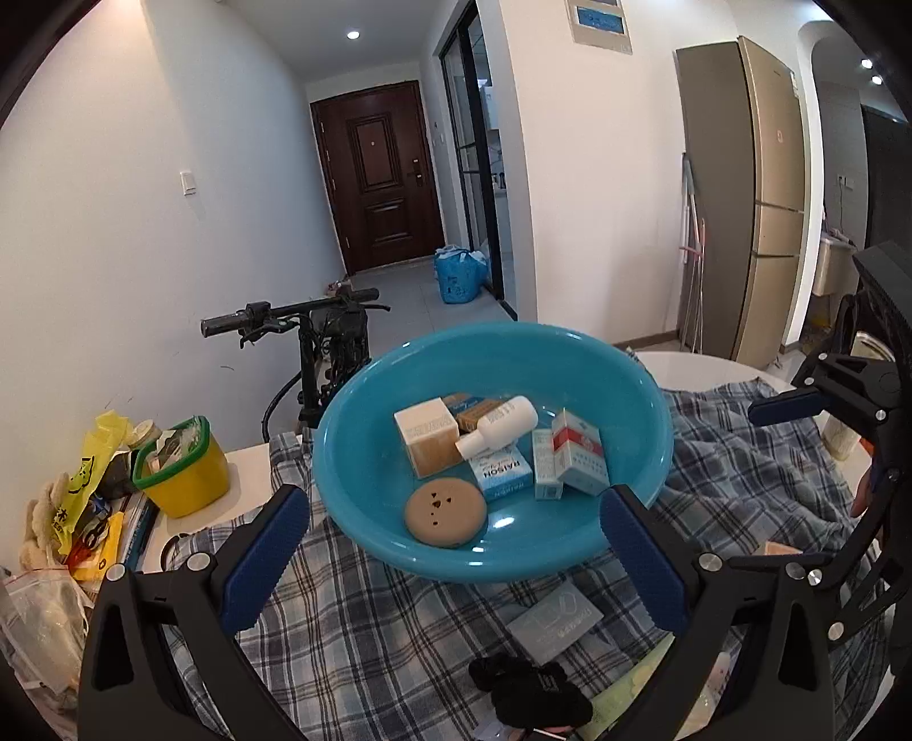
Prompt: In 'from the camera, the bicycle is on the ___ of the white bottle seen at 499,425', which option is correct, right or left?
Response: Left

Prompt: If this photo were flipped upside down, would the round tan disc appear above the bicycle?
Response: Yes

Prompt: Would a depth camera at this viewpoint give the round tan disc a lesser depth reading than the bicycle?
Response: Yes

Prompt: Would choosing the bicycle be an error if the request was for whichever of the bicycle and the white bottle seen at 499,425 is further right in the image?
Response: Yes

